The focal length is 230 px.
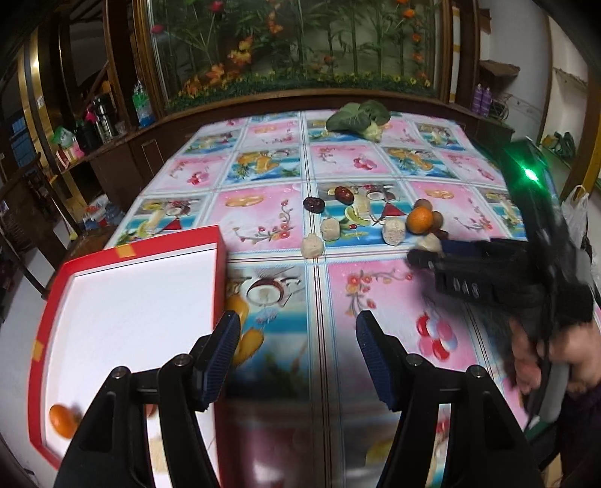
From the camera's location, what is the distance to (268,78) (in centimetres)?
103.6

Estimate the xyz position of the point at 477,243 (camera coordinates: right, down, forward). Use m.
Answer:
(0.172, -0.010, 0.173)

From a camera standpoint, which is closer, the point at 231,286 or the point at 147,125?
the point at 231,286

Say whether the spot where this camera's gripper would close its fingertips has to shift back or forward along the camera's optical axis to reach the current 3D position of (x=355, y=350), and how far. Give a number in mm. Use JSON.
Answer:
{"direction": "forward", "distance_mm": 33}

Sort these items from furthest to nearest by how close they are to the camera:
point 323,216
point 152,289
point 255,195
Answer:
point 255,195 → point 323,216 → point 152,289

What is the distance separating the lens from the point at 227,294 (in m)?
0.207

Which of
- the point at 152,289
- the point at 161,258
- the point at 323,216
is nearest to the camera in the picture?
the point at 152,289

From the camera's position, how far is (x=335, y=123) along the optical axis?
445mm

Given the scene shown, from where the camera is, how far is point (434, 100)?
1.019 metres

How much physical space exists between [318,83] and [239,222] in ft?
4.017

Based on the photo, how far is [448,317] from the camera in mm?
171

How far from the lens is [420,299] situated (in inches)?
7.39

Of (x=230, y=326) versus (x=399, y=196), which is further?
(x=399, y=196)

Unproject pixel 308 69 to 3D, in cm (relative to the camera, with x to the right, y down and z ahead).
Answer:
(5.8, -104.6, 100.4)

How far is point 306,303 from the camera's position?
0.197 metres

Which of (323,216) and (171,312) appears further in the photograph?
(323,216)

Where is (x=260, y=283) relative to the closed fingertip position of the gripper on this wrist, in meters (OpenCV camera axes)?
(-0.035, -0.007, 0.083)

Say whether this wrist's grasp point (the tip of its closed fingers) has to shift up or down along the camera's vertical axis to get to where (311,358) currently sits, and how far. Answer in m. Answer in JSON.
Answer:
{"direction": "down", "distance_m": 0.044}

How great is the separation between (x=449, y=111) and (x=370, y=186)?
1345 millimetres

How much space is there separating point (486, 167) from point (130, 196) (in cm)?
183.5

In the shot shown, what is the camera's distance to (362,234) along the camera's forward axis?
24.9 centimetres

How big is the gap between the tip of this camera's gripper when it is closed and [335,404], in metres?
0.075

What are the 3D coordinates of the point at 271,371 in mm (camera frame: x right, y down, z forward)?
(-20, 87, 156)

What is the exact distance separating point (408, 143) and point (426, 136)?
10.0 centimetres

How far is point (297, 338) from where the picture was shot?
175 millimetres

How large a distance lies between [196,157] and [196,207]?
19.8 cm

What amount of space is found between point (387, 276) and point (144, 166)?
5.015 feet
